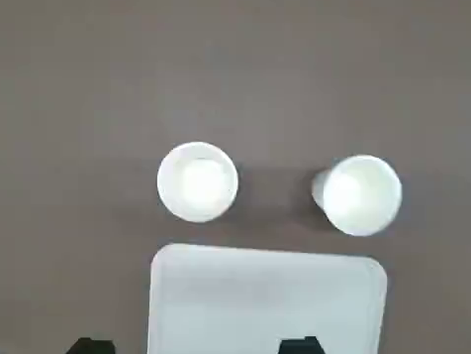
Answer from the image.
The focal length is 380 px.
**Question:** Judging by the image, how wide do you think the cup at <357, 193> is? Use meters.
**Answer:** About 0.079 meters.

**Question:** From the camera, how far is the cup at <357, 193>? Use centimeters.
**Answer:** 42.7 centimeters.

